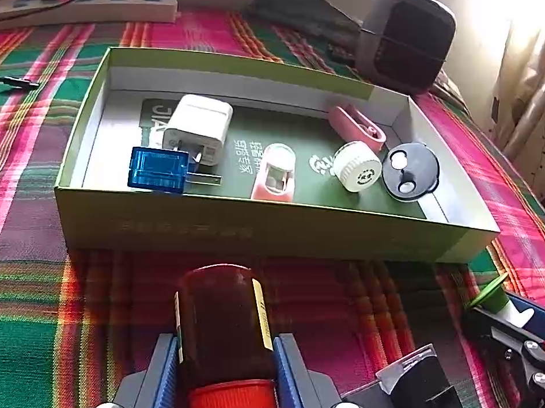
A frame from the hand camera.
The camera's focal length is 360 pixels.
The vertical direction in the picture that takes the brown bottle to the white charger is up.
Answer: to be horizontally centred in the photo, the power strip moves right.
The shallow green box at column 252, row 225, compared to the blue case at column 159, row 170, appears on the right side in the image.
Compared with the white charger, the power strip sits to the left in the photo.
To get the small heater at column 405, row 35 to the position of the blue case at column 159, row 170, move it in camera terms 234 mm to the left, 221 mm down and 187 mm back.
